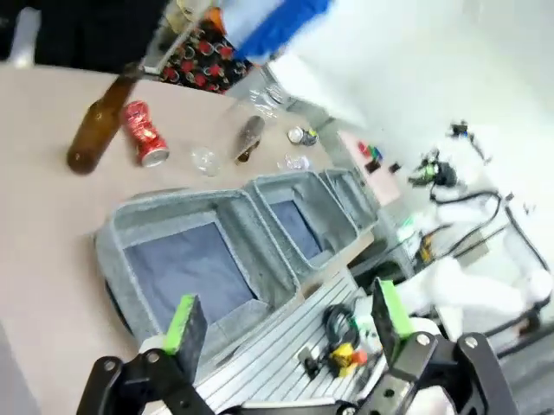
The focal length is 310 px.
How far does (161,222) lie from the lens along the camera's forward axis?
47.7 cm

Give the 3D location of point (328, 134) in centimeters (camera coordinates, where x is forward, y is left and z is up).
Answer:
(323.4, -53.5, 82.7)

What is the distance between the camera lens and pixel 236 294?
52.8 cm

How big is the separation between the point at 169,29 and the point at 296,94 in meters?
1.746

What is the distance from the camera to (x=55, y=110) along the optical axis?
41.1 cm

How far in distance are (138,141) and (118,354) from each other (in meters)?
0.349

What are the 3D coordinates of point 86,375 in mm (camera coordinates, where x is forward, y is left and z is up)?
(277, 219, -187)

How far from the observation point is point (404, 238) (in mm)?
2139

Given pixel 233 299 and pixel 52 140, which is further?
pixel 233 299

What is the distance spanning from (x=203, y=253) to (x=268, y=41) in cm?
99.2

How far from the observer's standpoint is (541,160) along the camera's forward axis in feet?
8.102

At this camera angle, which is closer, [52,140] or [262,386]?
[52,140]

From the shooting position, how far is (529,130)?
2.498 meters

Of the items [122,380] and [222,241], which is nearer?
[122,380]

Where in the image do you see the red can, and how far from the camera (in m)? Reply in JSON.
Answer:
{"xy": [144, 144], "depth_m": 0.492}

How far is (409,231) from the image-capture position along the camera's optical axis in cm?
216.7

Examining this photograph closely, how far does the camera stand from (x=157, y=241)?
458 millimetres

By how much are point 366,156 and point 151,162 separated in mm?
2137

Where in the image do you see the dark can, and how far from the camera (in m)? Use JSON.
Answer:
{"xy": [303, 136], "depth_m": 1.041}
